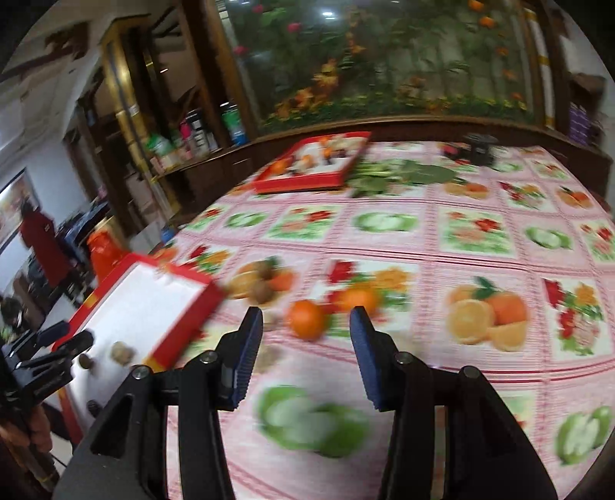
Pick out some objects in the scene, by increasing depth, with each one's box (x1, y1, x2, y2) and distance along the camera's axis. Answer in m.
orange fruit: [446, 299, 494, 345], 0.158 m
green leaf: [472, 288, 497, 300], 0.172 m
orange fruit: [287, 300, 327, 341], 0.179 m
green leaf: [474, 277, 497, 290], 0.180 m
orange fruit: [446, 285, 477, 306], 0.182 m
orange fruit: [339, 285, 381, 317], 0.189 m
red and white tray: [54, 254, 223, 443], 0.259 m
orange fruit: [268, 268, 294, 292], 0.263 m
orange fruit: [465, 183, 489, 199], 0.302 m
orange fruit: [443, 183, 466, 196], 0.319 m
red and white tray: [252, 132, 371, 194], 0.394 m

